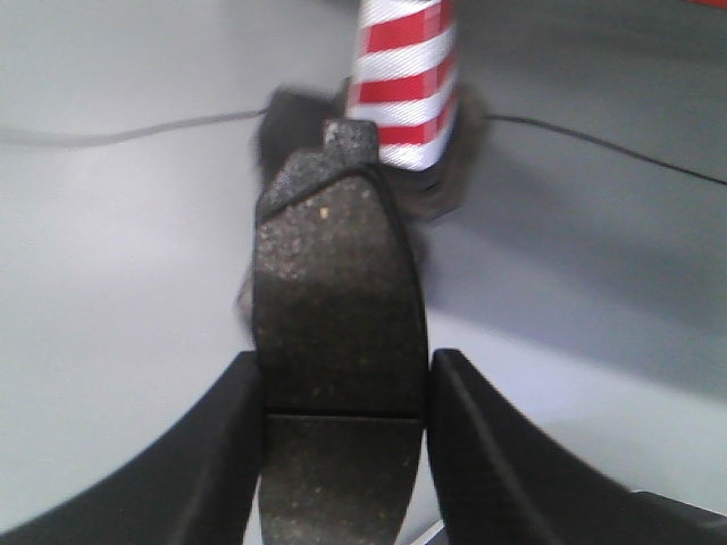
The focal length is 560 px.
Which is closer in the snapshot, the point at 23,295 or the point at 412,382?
the point at 412,382

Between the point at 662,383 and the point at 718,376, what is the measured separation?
11.2 cm

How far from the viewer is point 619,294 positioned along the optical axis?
1.199 meters

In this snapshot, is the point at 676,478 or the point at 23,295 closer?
the point at 676,478

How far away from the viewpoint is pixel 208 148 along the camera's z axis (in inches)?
55.36

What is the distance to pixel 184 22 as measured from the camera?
5.146ft

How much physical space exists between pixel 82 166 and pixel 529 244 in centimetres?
110.1

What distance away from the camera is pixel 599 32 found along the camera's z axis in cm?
147.0

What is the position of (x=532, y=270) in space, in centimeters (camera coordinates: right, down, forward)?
(40.8, 4.8, 123.3)

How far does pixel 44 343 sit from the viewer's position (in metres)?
1.238

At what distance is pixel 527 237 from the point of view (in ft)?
4.151

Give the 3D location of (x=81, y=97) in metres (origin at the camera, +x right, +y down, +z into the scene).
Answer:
(-0.703, -0.403, 1.498)

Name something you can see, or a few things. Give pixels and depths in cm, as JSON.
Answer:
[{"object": "traffic cone", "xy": [403, 81], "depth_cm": 105.3}]

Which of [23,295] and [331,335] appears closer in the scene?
[331,335]

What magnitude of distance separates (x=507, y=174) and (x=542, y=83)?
0.930 ft

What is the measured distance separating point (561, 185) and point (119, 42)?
1.230 metres

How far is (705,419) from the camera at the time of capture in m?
1.091

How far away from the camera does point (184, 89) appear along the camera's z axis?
148.1cm
